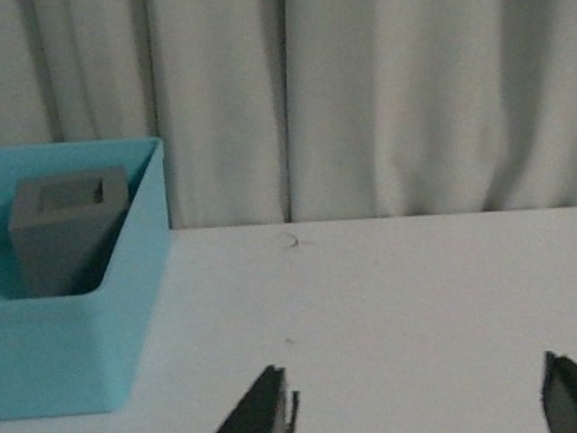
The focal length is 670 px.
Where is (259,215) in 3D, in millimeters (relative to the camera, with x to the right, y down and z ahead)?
(-28, -1, 660)

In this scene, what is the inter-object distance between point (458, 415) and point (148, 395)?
0.216 metres

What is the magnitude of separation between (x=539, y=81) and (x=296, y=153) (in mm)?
230

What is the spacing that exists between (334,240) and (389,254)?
5.6cm

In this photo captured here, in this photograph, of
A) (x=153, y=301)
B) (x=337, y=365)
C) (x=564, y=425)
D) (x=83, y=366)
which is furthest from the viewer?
(x=153, y=301)

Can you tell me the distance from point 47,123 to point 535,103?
0.441 meters

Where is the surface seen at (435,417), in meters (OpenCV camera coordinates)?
(0.099, 0.135, 0.440)

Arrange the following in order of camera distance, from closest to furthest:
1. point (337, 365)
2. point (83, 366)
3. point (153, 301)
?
point (83, 366)
point (337, 365)
point (153, 301)

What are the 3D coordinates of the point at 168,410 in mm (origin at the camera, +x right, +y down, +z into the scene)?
(-82, 133, 461)

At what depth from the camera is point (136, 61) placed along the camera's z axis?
0.570 metres

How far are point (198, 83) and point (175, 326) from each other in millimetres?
205

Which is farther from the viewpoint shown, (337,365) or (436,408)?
(337,365)

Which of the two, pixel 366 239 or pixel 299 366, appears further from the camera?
pixel 366 239

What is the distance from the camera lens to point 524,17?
56.9cm

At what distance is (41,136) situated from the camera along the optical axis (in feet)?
2.004

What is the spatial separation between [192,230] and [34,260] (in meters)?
0.170

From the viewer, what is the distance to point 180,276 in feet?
1.960

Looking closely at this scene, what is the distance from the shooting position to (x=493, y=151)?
64.5cm

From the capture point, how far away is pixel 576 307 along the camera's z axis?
52.7 centimetres

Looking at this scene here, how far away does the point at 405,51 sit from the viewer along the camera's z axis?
575mm

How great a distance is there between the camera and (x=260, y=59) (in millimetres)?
573

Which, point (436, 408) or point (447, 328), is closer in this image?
point (436, 408)

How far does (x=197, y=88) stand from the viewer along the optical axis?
0.576 m
